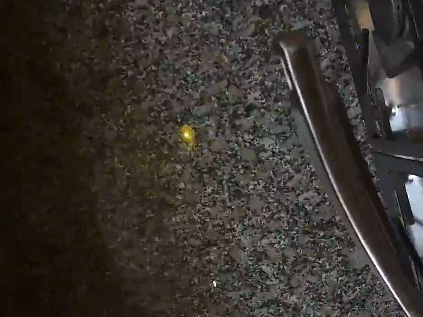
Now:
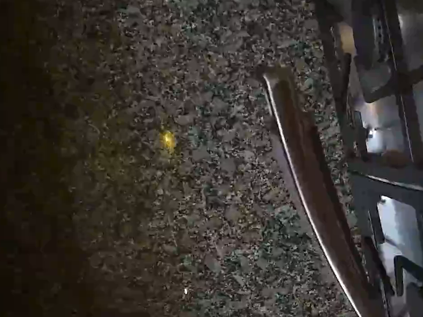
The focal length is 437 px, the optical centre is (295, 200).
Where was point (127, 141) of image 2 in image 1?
[144, 137]
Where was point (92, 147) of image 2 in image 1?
[111, 145]
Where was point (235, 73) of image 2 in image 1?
[249, 60]
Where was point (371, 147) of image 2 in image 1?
[395, 125]
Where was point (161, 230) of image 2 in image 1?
[185, 224]
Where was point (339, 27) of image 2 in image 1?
[353, 4]
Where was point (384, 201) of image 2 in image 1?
[412, 180]
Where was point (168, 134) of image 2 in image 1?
[185, 127]
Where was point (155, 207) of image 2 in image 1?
[177, 202]
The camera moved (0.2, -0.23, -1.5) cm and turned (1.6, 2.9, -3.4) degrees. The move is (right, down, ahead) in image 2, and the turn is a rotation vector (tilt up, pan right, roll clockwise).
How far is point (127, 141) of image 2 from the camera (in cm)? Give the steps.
Same point in image 1: (144, 137)
Lens distortion: small
Without the rotation = (144, 137) rotated by (-1.6, -2.9, 3.4) degrees = (123, 139)
Shift in x = 123 - 127 = -4 px, too small to triangulate
Depth ~ 60.2 cm
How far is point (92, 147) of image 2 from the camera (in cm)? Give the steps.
Same point in image 1: (111, 145)
Lens distortion: too large to triangulate
Depth ~ 59.9 cm
